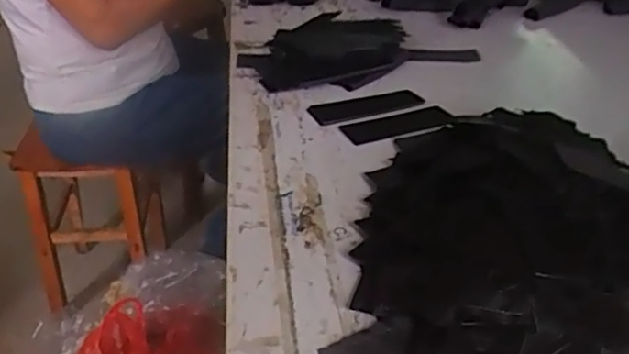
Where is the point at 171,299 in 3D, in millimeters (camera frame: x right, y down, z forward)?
(-302, 258, 1286)

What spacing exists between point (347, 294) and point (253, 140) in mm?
279

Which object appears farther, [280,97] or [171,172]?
[171,172]

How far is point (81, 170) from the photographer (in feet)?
4.083

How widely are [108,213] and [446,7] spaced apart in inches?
45.26

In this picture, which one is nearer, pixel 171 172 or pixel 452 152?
pixel 452 152

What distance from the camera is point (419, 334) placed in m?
0.451

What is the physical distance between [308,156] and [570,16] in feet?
2.360

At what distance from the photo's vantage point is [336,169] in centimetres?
67.2

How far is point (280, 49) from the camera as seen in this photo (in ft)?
2.936

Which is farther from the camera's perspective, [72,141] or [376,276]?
[72,141]

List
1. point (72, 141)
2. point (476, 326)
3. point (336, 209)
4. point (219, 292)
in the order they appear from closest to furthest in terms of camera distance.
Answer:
point (476, 326) < point (336, 209) < point (219, 292) < point (72, 141)

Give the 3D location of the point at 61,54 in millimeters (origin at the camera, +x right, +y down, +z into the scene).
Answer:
(-458, -222, 1108)

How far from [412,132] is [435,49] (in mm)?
298

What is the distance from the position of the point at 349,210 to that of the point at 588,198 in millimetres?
218

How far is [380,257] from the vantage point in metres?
0.518

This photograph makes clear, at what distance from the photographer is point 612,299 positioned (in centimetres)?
46.8

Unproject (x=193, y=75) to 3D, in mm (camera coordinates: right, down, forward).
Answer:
(-242, -203, 1226)

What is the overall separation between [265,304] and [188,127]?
927 mm

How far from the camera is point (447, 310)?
0.453 m

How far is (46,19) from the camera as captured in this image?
3.519ft

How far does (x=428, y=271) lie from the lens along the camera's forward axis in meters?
0.486

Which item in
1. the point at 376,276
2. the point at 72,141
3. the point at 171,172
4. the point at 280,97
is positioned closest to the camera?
the point at 376,276
